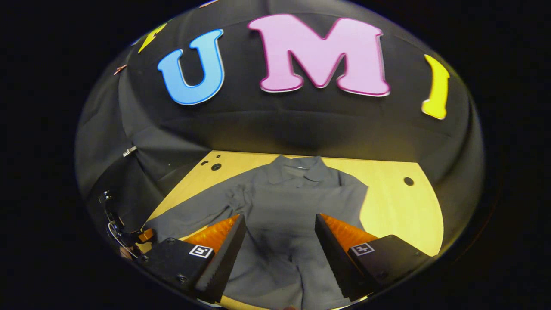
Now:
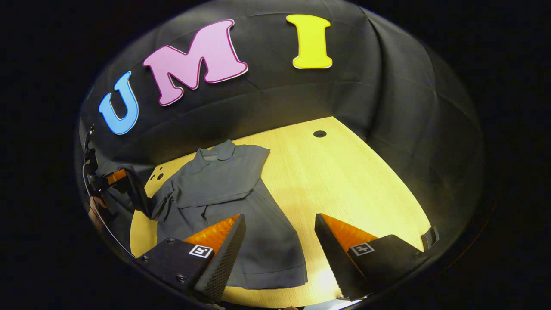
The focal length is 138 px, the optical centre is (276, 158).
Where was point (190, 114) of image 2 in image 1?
[296, 114]
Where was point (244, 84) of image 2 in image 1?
[374, 107]
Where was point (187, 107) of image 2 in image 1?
[296, 105]
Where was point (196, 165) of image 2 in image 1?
[275, 174]
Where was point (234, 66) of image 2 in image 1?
[376, 84]
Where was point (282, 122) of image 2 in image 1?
[379, 156]
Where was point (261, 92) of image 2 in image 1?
[383, 122]
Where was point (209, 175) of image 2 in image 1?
[296, 195]
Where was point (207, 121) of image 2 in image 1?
[310, 129]
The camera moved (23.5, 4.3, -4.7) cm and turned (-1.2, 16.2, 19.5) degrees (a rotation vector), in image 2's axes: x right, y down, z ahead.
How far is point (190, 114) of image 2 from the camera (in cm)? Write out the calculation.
Match in image 1: (296, 114)
Lens distortion: too large to triangulate
Depth ≈ 45.2 cm
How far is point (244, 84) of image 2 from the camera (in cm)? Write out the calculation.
Match in image 1: (374, 107)
Lens distortion: too large to triangulate
Depth ≈ 41.3 cm
